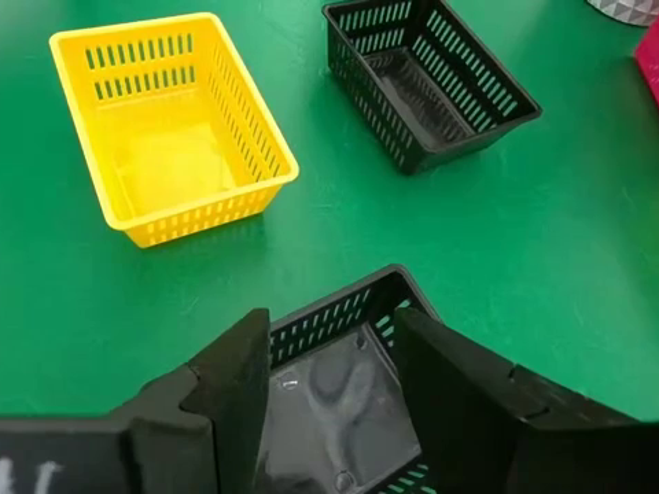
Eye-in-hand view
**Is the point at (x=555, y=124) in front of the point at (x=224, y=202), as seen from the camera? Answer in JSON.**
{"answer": false}

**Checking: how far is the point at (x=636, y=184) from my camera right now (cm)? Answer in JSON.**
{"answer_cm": 40.3}

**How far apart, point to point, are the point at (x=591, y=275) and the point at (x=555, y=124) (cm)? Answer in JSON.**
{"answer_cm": 14.8}

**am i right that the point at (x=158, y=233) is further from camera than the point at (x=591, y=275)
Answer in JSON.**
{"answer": false}

